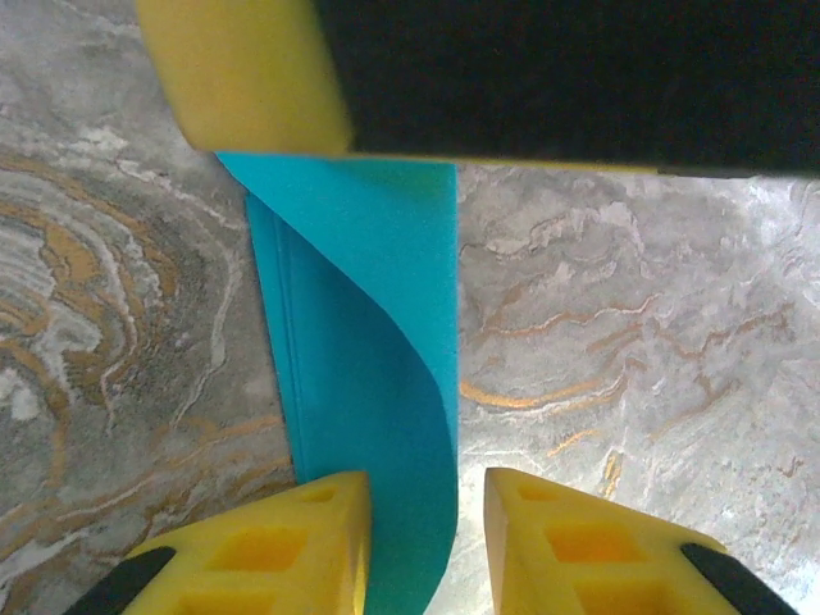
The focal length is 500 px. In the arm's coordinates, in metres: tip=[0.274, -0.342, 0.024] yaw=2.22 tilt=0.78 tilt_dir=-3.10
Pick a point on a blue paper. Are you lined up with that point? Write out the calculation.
Blue paper: at (354, 236)
Going straight down, the gripper lands at: (415, 494)
Offset right in the picture ≈ -0.015 m
Offset up in the picture ≈ 0.048 m
Picture right, in the arm's axes = (cos(yaw), sin(yaw)) = (cos(2.22), sin(2.22)) = (-0.605, 0.797)
Picture up, in the arm's axes = (-sin(yaw), cos(yaw)) = (-0.797, -0.605)
Move = offset right × picture right + offset up × picture up = -0.015 × (-0.605, 0.797) + 0.048 × (-0.797, -0.605) = (-0.029, -0.041) m
Target = tip + move = (0.274, -0.342) + (-0.029, -0.041) = (0.245, -0.383) m
Length of the move = √((-0.029)² + (-0.041)²) = 0.050 m
Lined up (within 0.02 m)? 0.050 ≥ 0.02, so no
